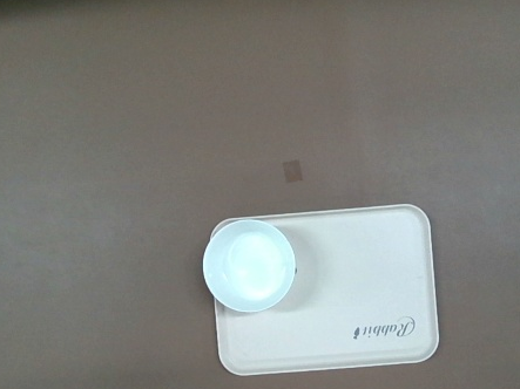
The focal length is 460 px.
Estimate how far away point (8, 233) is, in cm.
65.0
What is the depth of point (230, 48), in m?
0.644
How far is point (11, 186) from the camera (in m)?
0.650
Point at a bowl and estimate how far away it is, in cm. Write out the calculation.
Pixel: (249, 256)
Opposite edges: (249, 219), (249, 312)
Size in pixels = 312 − 219 = 93 px
Physical size ≈ 12.3 cm
Depth = focal length × physical size ÷ size in pixels = 460 × 12.3 ÷ 93 = 60.8 cm
